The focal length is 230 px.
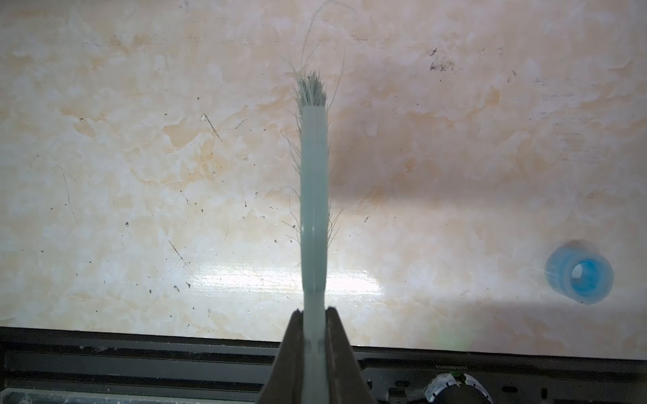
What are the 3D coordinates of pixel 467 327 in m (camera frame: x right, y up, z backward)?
(0.168, -0.139, -0.248)

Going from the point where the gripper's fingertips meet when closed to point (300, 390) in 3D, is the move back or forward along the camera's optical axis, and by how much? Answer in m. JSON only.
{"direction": "back", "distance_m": 0.031}

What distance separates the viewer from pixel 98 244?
0.860 feet

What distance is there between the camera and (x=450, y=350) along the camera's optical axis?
0.249 m

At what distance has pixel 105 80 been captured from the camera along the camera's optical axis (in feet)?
0.858

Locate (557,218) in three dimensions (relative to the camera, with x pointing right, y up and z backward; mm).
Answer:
(262, -27, -244)

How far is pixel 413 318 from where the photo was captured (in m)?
0.250

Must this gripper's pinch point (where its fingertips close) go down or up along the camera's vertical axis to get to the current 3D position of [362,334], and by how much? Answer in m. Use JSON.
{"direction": "down", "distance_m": 0.098}

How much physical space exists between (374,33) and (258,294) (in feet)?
0.991

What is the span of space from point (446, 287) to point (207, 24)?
384 mm

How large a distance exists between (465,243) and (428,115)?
0.137 metres

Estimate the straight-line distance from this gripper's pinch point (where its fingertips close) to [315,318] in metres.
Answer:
0.019

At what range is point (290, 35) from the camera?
0.254 m

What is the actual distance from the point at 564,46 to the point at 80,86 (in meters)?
0.544

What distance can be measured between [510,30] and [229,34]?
0.309 metres

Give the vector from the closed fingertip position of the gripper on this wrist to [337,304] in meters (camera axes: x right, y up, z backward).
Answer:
(0.027, -0.067, -0.158)

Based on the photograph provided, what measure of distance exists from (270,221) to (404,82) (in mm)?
207

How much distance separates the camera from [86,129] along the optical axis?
263 mm

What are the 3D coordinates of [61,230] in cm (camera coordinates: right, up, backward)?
(-29.4, -4.2, -26.4)

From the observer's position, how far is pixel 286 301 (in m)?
0.254

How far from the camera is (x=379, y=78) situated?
25.1cm

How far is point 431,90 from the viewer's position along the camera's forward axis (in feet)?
0.817
